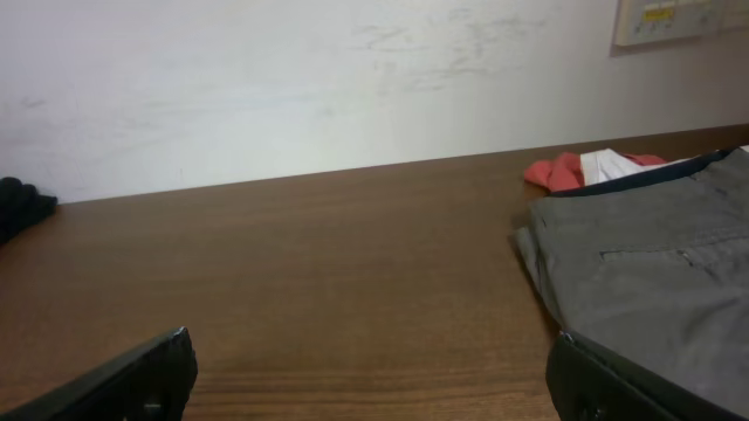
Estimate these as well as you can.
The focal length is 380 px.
How far is the grey shorts at pixel x=636, y=253 from where the fingertips are in cm? Use a full sentence.

The grey shorts at pixel x=636, y=253 lies roughly 32.2 centimeters from the fingertips.

